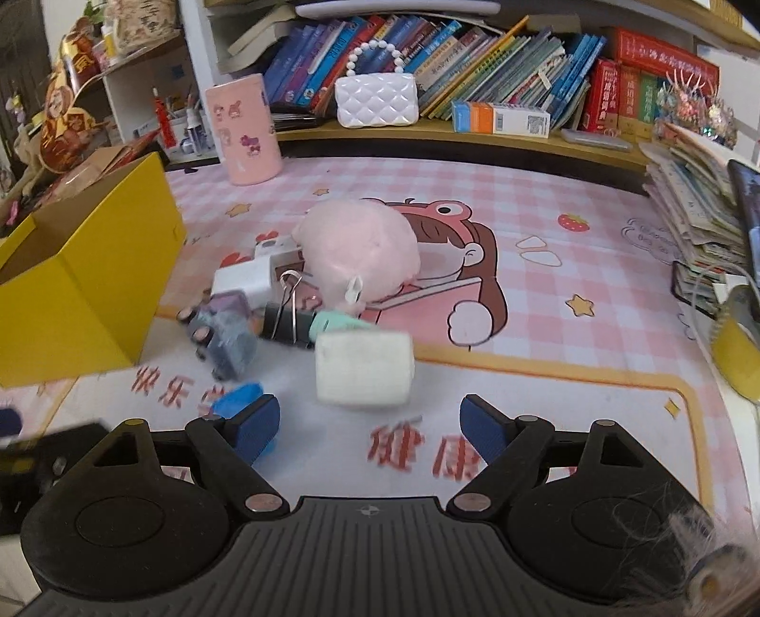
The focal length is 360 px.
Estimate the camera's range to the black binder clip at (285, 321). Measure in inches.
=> 9.6in
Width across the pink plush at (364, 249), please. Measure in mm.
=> 77mm
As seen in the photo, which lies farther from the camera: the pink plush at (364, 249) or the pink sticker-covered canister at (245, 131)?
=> The pink sticker-covered canister
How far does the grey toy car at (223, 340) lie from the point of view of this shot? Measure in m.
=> 0.207m
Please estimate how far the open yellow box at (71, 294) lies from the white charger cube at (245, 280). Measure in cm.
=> 13.9cm
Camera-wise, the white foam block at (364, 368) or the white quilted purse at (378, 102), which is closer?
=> The white foam block
